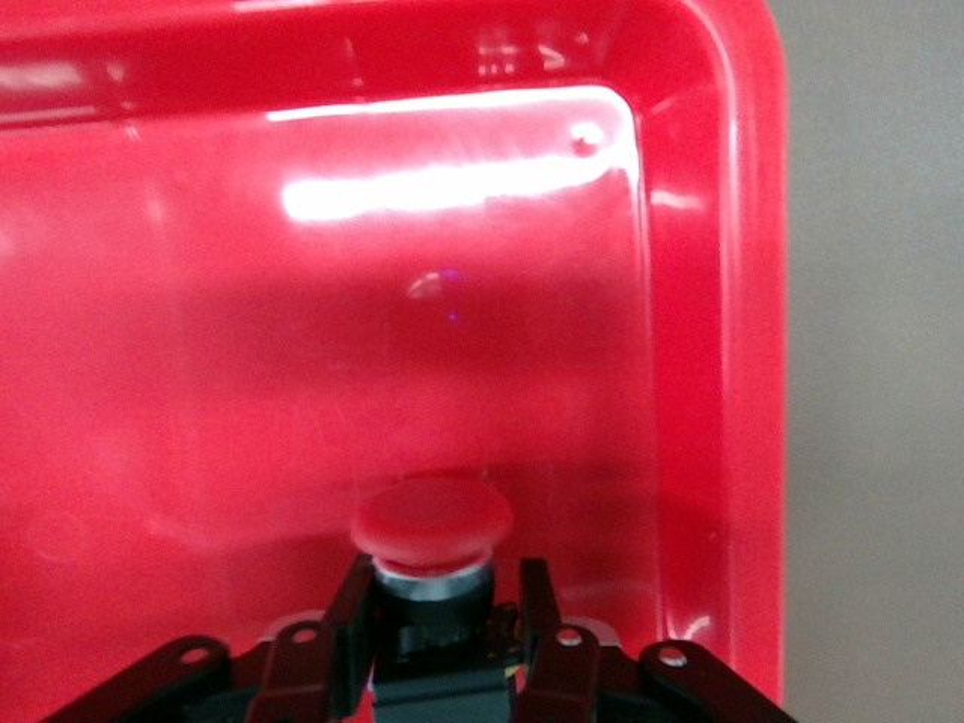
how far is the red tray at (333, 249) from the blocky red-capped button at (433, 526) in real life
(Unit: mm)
75 millimeters.

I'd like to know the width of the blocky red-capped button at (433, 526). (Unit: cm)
3.8 centimeters.

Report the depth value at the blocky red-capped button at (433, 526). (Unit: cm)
13.5 centimeters.

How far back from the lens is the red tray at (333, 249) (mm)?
153 millimeters.

